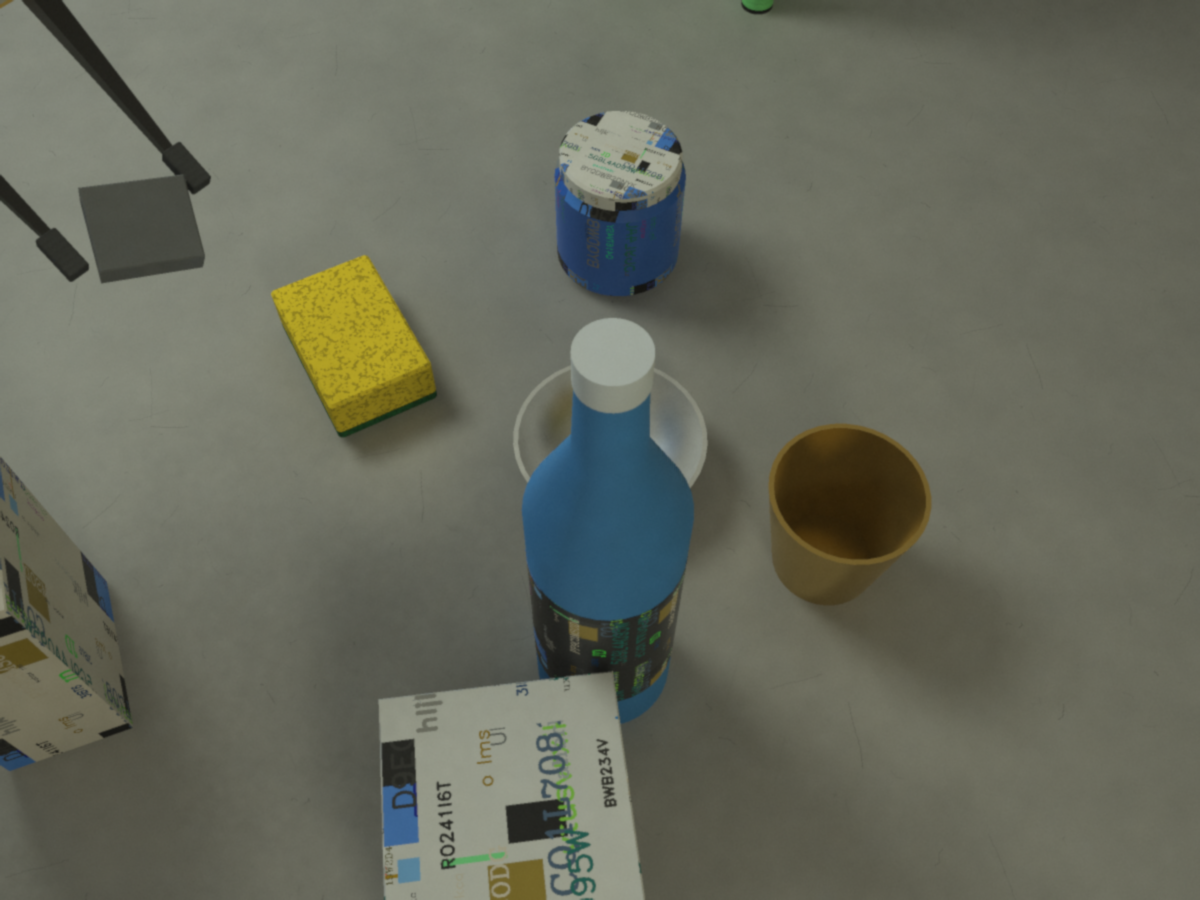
The nearer to the camera, of the jar near 619,202 and the bottle near 608,527, is the bottle.
When the cup near 843,510 and the surface at 448,702 are compared by camera distance, the farther is the cup near 843,510.
Of the surface at 425,24 and the surface at 488,852, the lower depth value goes to the surface at 488,852.
In the real scene, the sponge near 355,345 and the jar near 619,202 are separated by 19.2 centimetres, point to point.
The range from the camera to the sponge near 355,345 is 72.9 centimetres.
